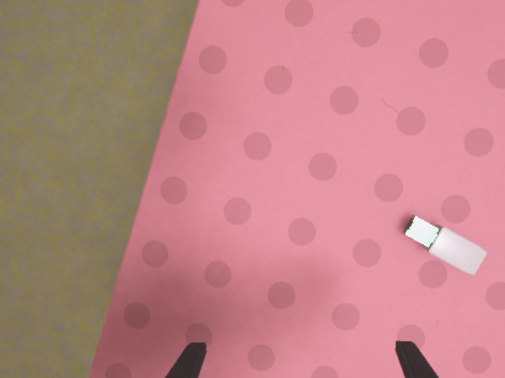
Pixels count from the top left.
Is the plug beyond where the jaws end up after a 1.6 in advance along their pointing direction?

Yes.

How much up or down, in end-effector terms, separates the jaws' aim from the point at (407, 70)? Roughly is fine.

Up: 4 in.

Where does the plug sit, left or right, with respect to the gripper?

Right.

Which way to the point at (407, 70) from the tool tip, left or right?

Right.

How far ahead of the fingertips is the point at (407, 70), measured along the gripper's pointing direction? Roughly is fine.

4 in.

